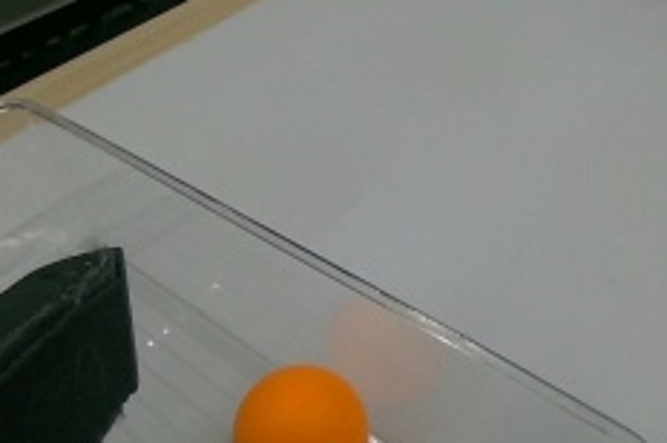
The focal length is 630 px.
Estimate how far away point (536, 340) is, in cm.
23.6
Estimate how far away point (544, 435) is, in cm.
20.8
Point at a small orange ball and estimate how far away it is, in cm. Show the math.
Pixel: (300, 424)
Edges: (234, 437), (366, 437)
Span in pixels = 366 - 234 = 132 px
Physical span ~ 3.8 cm
Distance from the camera = focal length * physical span / span in pixels = 630 * 3.8 / 132 = 18.1 cm
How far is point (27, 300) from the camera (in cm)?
7.1
